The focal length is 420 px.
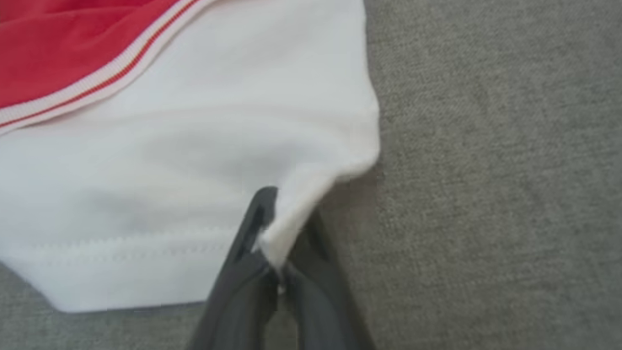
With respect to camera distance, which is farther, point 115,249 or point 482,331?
point 115,249

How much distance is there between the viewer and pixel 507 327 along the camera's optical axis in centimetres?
8.1

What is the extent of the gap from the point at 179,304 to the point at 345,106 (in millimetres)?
69

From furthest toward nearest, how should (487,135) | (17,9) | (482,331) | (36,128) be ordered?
(17,9) > (36,128) > (487,135) > (482,331)

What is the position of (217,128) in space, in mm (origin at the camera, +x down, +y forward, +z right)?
(-13, 117, -27)

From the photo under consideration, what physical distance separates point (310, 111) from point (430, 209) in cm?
4.4

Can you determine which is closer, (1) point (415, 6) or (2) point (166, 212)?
(2) point (166, 212)

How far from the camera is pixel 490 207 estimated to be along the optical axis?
0.311 feet

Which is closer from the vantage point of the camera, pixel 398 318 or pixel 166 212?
pixel 398 318

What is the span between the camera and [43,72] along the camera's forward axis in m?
0.147

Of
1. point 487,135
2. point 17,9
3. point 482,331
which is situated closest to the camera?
point 482,331

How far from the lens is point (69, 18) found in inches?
5.89

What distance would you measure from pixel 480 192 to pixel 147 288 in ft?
0.286

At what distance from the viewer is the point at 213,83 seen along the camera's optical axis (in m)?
0.133

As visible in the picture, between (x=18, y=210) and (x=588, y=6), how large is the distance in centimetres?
17.3

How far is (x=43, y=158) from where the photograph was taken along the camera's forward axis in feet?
0.404

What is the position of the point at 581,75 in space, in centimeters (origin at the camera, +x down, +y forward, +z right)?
(-2.5, 10.7, 6.8)

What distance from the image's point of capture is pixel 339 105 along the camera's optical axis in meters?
0.120

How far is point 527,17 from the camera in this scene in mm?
121

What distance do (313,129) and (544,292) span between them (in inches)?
2.59

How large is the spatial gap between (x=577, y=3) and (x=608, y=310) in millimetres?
87

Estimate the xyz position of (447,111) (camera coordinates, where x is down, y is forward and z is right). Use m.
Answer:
(-0.017, 0.110, 0.036)

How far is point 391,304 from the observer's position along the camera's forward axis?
0.288 ft
